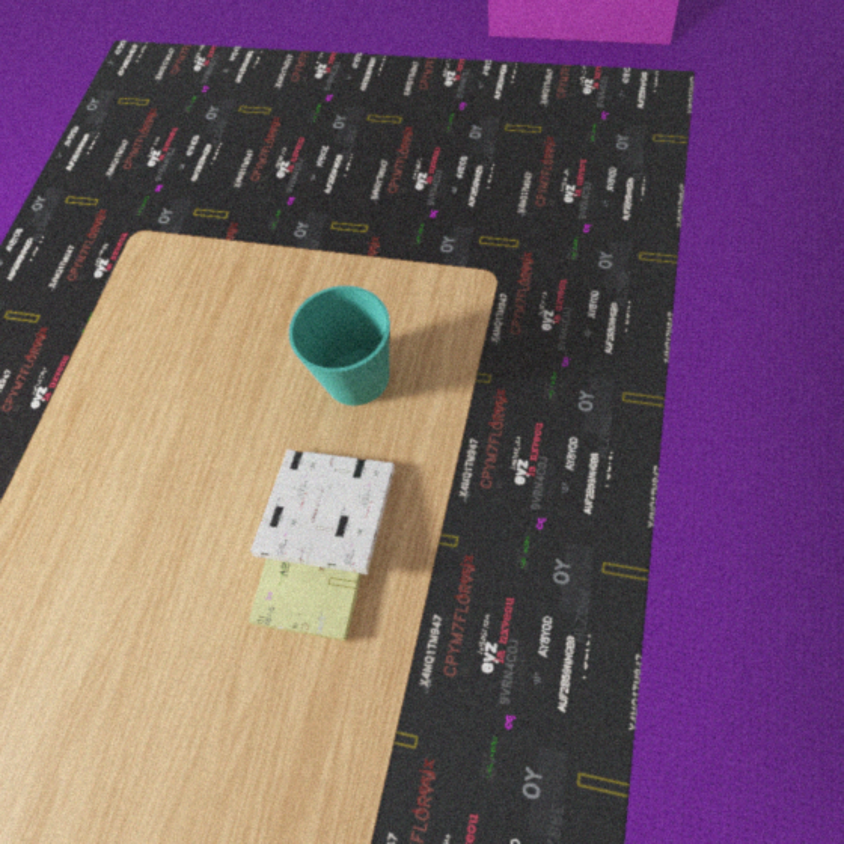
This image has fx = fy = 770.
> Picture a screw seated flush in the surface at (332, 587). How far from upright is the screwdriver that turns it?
approx. 0 degrees
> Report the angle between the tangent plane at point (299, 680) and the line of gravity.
approx. 90 degrees
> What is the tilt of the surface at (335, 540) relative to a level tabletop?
approx. 10 degrees
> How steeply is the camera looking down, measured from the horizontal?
approx. 63 degrees
